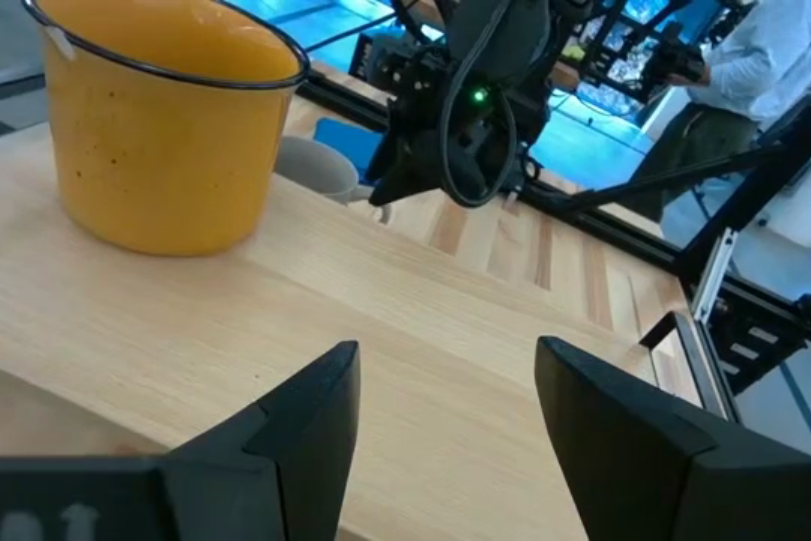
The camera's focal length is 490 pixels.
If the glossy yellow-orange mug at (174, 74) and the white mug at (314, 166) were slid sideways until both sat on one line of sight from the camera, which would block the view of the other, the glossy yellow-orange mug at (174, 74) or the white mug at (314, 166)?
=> The glossy yellow-orange mug.
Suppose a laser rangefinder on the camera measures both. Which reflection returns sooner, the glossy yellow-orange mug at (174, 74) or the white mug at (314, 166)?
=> The glossy yellow-orange mug.
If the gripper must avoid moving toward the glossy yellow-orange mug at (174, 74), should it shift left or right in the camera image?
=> Right.
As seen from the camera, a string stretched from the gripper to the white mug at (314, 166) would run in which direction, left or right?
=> Left.
